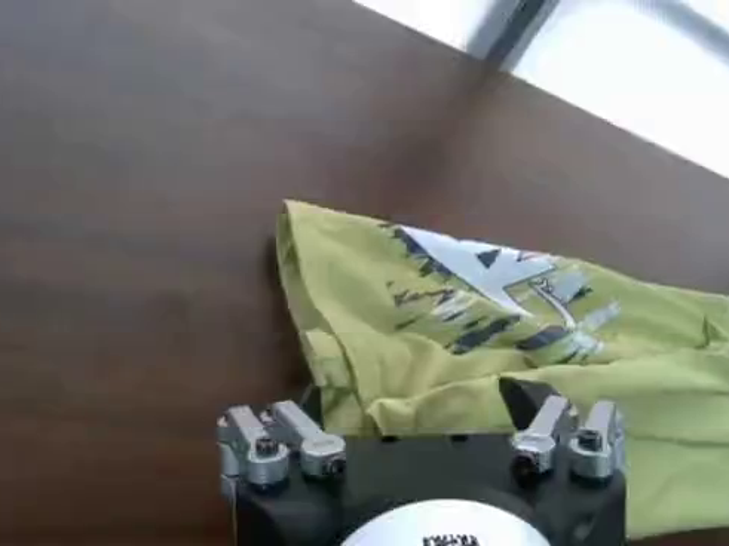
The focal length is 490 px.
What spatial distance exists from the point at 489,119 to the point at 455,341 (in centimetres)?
30.3

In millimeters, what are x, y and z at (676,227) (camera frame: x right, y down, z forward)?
(360, -52, 541)

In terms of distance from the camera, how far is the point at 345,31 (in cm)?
47.0

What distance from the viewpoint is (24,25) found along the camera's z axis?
0.300 meters

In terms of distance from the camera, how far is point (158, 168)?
10.96 inches

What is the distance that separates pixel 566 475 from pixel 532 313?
200mm

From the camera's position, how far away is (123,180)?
264 millimetres

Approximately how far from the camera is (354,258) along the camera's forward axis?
28.2 centimetres

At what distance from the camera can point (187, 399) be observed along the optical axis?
0.211 meters

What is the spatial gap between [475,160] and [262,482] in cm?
36.8

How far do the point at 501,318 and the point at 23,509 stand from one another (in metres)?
0.239

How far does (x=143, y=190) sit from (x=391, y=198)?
0.160m

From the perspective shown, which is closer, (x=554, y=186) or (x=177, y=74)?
(x=177, y=74)

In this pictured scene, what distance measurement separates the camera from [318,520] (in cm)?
11.3

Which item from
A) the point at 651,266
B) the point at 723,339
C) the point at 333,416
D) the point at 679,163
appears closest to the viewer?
the point at 333,416

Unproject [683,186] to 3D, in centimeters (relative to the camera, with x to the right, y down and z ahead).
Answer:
(43.1, -11.7, 63.3)

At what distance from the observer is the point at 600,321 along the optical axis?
346 millimetres

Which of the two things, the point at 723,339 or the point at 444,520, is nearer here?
the point at 444,520

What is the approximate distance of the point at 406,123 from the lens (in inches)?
16.53

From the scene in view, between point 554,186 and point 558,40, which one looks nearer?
point 554,186

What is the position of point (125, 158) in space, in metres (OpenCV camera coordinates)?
(-0.129, -0.062, 0.273)

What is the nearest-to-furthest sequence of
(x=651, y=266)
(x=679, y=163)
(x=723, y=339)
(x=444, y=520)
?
1. (x=444, y=520)
2. (x=723, y=339)
3. (x=651, y=266)
4. (x=679, y=163)

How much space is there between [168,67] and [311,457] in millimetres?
298
